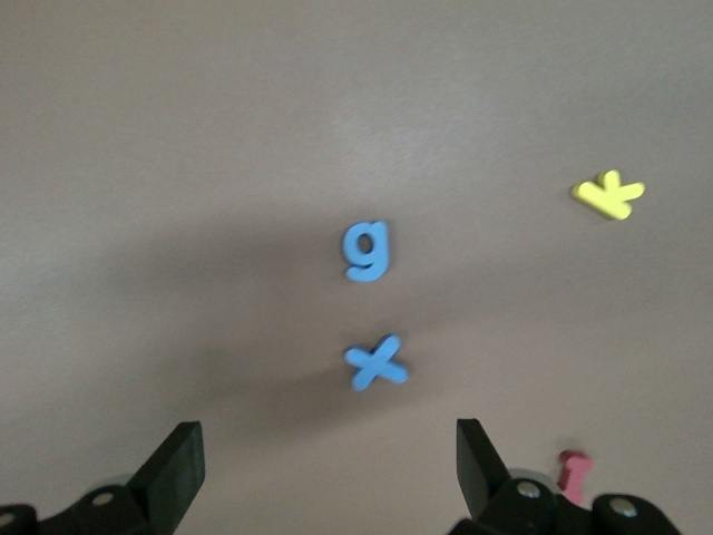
- Find the distance between the blue letter at <370, 264> and the camera. Measure in centimetres.
- 24.0 cm
- I'm about to grab the blue letter at <370, 264>. How wide is it (centimetres)?
- 2.4 cm
